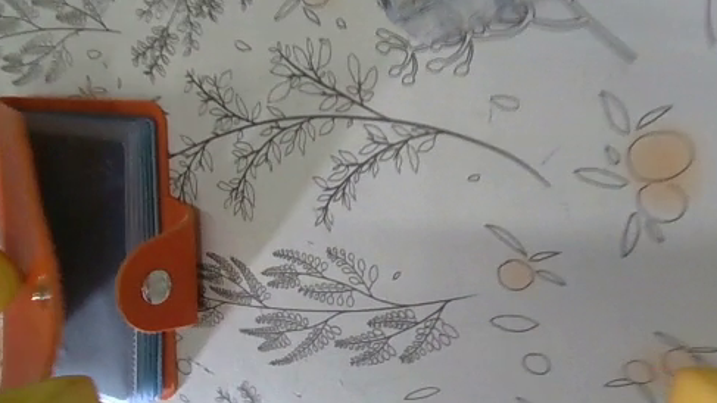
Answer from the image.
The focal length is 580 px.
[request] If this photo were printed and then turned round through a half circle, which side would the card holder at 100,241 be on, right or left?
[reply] right
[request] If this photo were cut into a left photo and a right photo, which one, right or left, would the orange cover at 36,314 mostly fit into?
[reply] left
